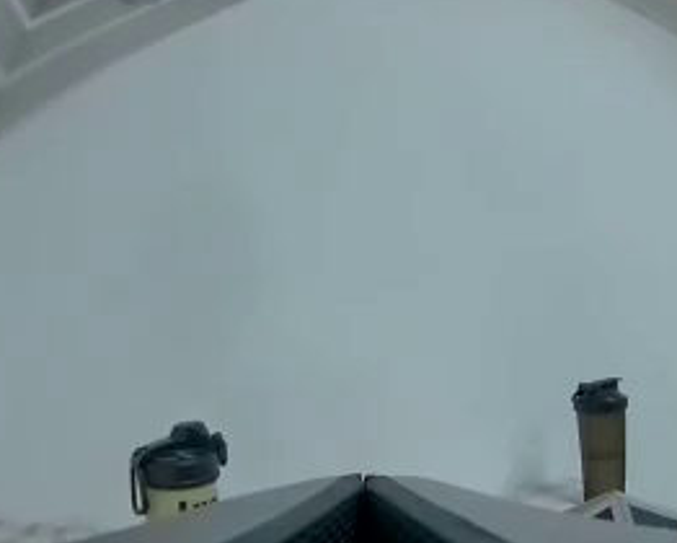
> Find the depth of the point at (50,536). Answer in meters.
0.514 meters
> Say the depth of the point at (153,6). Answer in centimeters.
81.0 centimeters
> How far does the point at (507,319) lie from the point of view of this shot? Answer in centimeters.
78.4 centimeters
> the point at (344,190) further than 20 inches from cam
Yes
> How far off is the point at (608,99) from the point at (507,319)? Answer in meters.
0.891 meters
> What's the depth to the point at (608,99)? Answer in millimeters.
1047 millimeters
